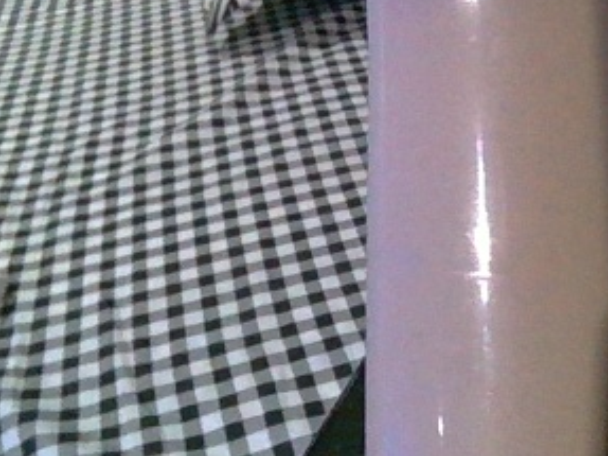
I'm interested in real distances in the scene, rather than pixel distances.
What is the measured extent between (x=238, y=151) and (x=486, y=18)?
2.004 ft

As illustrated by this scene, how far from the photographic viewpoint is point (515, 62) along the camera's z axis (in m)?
0.071

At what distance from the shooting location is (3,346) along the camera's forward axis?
553 mm

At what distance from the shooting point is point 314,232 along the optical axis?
0.582 m

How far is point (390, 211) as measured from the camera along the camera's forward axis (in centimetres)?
7.4

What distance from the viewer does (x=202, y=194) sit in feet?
2.107

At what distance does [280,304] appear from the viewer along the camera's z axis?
0.535 meters

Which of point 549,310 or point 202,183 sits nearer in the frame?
point 549,310

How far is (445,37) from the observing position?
73 millimetres

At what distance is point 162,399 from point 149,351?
0.040 meters

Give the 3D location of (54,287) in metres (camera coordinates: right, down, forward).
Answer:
(-0.165, 0.039, 0.587)

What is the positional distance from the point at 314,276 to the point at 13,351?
19.1 cm

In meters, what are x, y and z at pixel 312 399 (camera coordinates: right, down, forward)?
(0.006, 0.094, 0.473)

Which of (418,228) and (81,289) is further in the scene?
(81,289)

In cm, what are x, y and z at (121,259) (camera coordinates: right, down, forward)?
(-12.3, 2.1, 59.7)

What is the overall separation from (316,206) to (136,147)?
189 millimetres

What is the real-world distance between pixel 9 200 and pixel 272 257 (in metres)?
0.237

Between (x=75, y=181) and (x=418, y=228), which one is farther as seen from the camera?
(x=75, y=181)

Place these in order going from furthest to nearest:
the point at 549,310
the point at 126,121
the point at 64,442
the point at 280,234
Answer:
1. the point at 126,121
2. the point at 280,234
3. the point at 64,442
4. the point at 549,310

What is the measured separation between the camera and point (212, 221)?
2.006 ft

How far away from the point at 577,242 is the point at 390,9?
28 millimetres

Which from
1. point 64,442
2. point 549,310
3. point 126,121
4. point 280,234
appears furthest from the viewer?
point 126,121

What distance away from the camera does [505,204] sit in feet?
0.224
